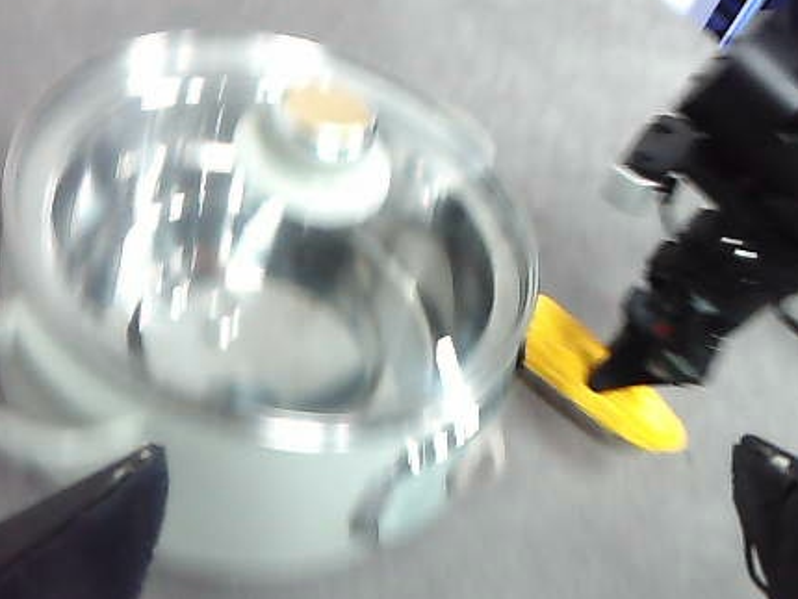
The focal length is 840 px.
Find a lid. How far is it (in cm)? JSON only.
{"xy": [192, 277], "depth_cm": 48.8}
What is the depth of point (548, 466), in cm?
51.6
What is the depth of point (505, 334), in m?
0.398
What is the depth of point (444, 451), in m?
0.361
